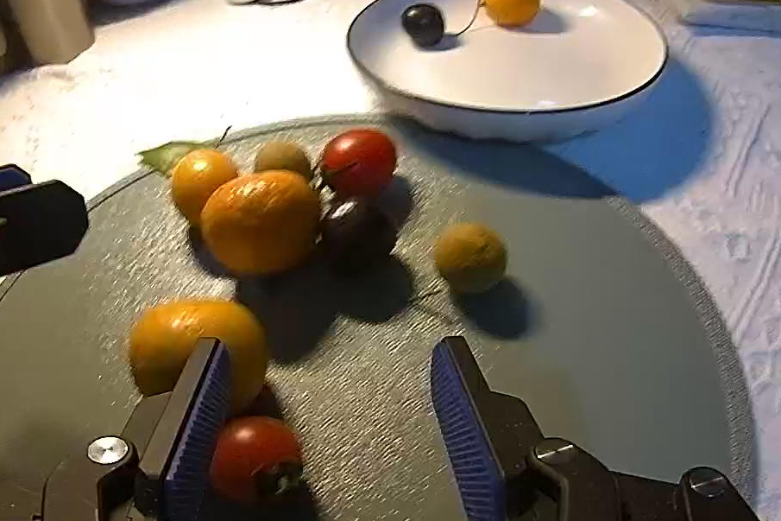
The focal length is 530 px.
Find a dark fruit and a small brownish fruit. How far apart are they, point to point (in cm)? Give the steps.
Dark fruit: pixel (421, 22), depth ≈ 29.6 cm
Small brownish fruit: pixel (469, 257), depth ≈ 16.9 cm
Gap in the image plane ≈ 12.6 cm
Depth gap = 29.6 - 16.9 = 12.7 cm
Total distance = √(gap in the image plane² + depth gap²) = √(12.6² + 12.7²) = 17.9 cm
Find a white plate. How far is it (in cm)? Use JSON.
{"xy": [553, 77], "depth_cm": 26.4}
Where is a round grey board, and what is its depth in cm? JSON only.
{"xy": [597, 336], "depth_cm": 15.9}
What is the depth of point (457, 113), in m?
0.215
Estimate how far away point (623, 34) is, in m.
0.264
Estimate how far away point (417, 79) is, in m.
0.283
